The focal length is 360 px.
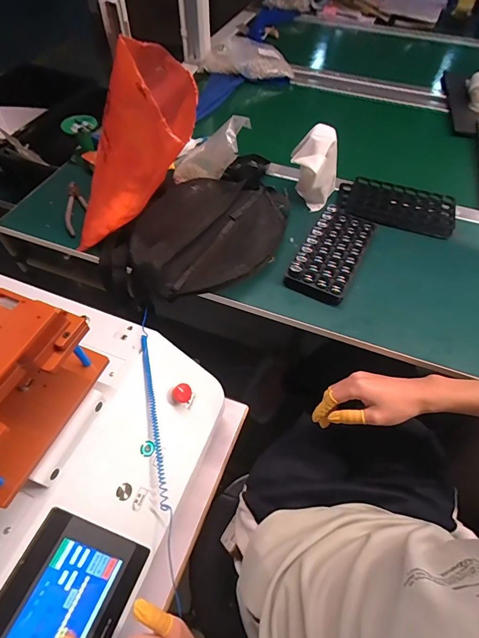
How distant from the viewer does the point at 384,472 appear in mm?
539

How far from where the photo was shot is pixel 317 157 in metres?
0.62

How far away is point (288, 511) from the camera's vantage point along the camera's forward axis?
1.622 ft

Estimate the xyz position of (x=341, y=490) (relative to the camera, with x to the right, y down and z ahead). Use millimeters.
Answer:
(146, 245, 508)

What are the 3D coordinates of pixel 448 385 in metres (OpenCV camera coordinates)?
(0.274, 0.087, 0.466)

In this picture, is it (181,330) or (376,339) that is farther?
(181,330)

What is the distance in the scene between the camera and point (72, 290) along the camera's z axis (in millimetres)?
1643

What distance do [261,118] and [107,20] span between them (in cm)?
59.7

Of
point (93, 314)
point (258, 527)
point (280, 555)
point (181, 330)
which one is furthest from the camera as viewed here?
point (181, 330)

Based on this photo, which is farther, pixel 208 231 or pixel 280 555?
pixel 208 231

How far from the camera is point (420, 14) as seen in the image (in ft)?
4.34

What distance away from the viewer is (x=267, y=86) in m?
1.02

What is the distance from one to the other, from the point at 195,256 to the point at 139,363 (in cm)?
20.1

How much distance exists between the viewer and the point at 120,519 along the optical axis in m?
0.46

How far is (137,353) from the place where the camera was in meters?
0.53

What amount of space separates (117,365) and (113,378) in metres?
0.02

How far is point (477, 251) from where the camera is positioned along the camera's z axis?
24.74 inches

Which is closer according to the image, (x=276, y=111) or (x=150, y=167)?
(x=150, y=167)

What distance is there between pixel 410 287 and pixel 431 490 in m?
0.31

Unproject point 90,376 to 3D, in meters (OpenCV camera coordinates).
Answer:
(-0.193, 0.075, 0.459)

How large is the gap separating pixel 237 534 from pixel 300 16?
65.16 inches

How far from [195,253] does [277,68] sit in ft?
2.35

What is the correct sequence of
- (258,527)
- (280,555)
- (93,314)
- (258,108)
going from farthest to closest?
(258,108) > (93,314) > (258,527) > (280,555)
